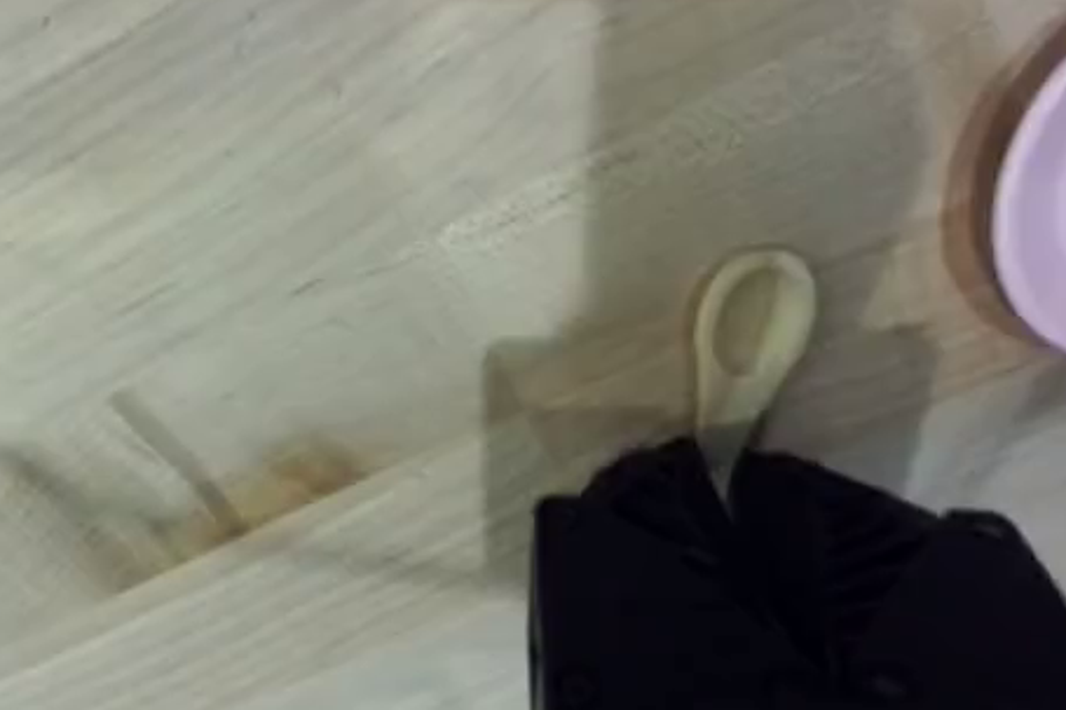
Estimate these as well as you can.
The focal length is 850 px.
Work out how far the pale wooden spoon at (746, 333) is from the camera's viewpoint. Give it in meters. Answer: Around 0.197 meters.
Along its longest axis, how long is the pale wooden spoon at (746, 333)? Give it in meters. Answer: Probably 0.046 meters.
